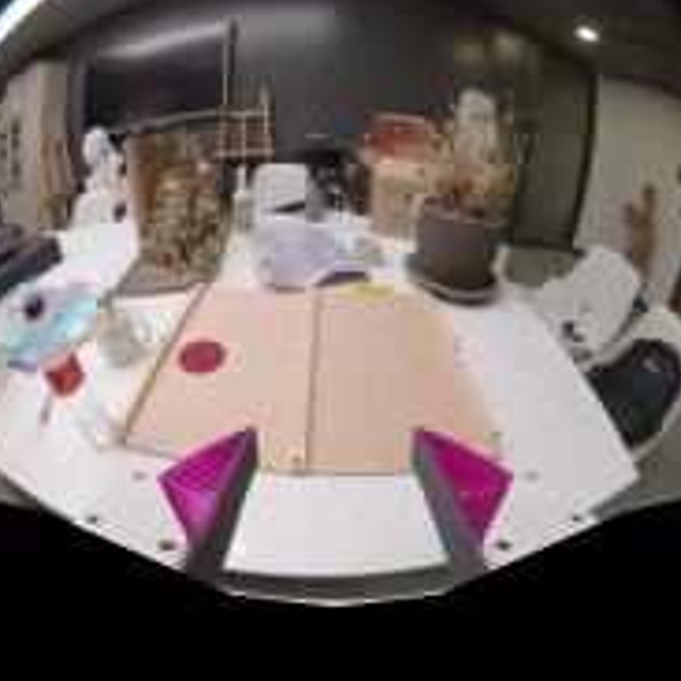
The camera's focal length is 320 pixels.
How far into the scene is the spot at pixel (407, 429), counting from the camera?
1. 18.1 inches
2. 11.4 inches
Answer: 1
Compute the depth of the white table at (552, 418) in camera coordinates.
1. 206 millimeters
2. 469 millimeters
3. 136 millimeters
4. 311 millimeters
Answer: 2
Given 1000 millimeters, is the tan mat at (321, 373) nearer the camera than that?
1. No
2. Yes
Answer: 2
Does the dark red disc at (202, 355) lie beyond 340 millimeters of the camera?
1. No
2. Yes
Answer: 2
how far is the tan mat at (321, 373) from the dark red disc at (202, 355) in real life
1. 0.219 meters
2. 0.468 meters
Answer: 1
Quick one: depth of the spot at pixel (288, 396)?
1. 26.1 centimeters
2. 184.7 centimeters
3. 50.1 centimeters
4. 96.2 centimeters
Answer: 3
